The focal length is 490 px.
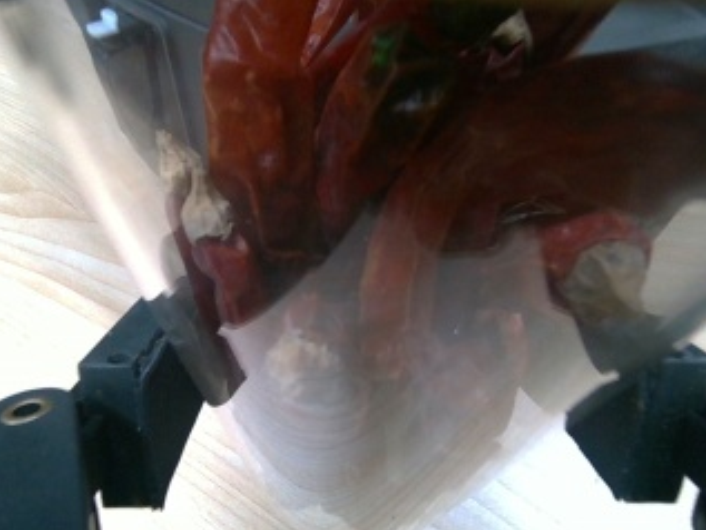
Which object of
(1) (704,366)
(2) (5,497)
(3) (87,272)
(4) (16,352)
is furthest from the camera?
(3) (87,272)

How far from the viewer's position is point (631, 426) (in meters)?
0.074

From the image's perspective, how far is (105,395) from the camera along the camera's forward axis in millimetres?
66

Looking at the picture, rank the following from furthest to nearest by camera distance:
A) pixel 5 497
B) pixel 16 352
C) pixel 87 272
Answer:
pixel 87 272 > pixel 16 352 > pixel 5 497

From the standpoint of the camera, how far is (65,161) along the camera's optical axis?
12.45 inches

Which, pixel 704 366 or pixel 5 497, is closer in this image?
pixel 5 497

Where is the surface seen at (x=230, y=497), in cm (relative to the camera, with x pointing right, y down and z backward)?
(-5.1, 9.6, -19.7)

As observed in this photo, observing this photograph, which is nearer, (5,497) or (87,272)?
(5,497)

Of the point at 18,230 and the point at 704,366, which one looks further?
the point at 18,230

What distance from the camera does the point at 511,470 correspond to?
8.28 inches

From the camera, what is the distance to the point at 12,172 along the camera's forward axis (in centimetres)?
30.7

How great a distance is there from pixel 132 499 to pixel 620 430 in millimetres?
75

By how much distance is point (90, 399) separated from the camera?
6.6cm

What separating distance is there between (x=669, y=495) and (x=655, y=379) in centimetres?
2.1

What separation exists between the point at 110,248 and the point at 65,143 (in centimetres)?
11.1

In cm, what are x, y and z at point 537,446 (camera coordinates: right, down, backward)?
(8.1, 8.0, -21.7)

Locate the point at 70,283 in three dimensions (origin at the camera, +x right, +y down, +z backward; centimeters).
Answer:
(-15.6, 1.0, -25.7)

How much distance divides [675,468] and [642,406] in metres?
0.012

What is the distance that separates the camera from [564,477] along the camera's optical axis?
0.690 feet

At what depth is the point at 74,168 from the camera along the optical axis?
0.313 metres

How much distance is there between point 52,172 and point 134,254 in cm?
10.1

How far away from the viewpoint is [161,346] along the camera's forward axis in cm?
7.3
